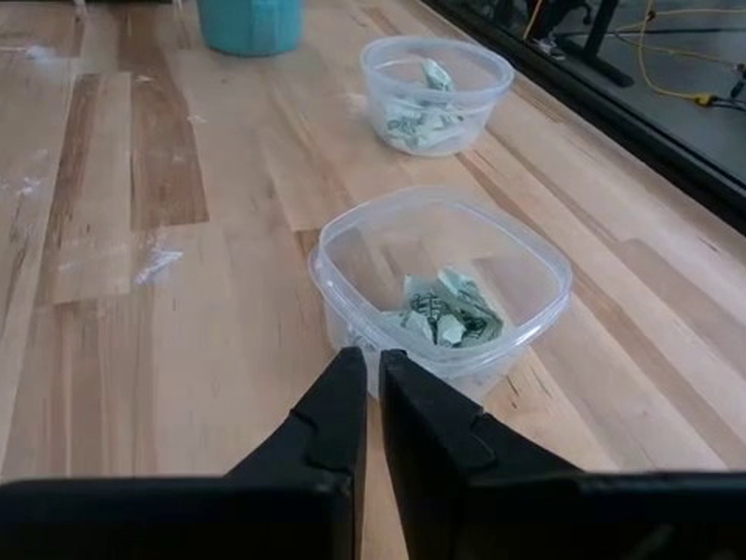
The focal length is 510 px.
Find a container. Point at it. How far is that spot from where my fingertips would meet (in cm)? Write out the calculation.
Where the fingertips would meet: at (379, 368), depth ≈ 10.9 cm
Container: at (454, 111), depth ≈ 32.8 cm
Forward = object depth - fingertip depth = 32.8 - 10.9 = 21.9 cm
Right of the fingertips ≈ 7.1 cm
Down from the fingertips ≈ -13.0 cm
Distance = sqrt(forward^2 + right^2 + down^2) = sqrt(21.9^2 + 7.1^2 + (-13.0)^2) = 26.4 cm
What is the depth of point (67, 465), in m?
0.18
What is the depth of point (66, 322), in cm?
22.9
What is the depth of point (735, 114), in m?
2.40
